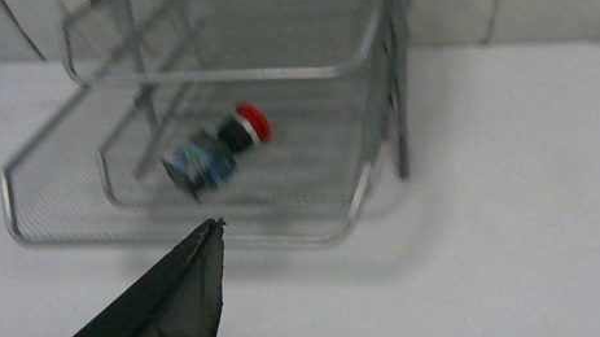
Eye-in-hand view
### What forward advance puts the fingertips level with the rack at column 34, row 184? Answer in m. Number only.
0.214

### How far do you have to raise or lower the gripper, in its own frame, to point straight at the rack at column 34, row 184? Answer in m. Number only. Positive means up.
-0.164

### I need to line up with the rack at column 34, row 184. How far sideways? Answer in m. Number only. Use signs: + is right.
-0.251

